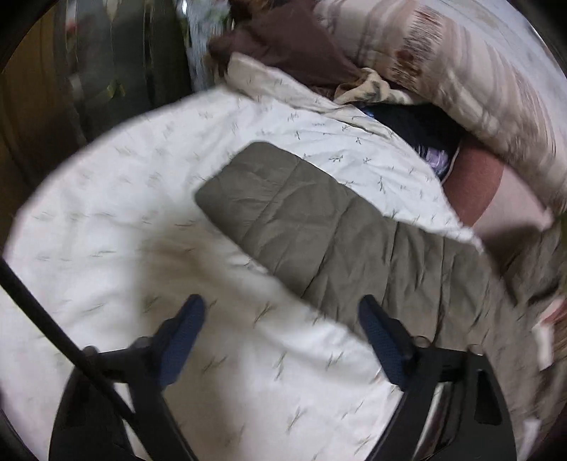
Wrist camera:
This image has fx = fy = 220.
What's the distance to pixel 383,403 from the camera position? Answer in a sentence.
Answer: Its depth is about 14.6 cm.
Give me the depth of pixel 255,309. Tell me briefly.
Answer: About 17.2 cm from the camera.
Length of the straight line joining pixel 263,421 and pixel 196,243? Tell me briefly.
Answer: Approximately 16.2 cm.
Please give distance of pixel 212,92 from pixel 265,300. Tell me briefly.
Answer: About 36.2 cm.
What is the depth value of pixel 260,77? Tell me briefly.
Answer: Around 28.5 cm.
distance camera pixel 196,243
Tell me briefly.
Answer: 18.7 cm, roughly.
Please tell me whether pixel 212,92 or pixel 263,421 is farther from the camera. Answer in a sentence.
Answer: That would be pixel 212,92.
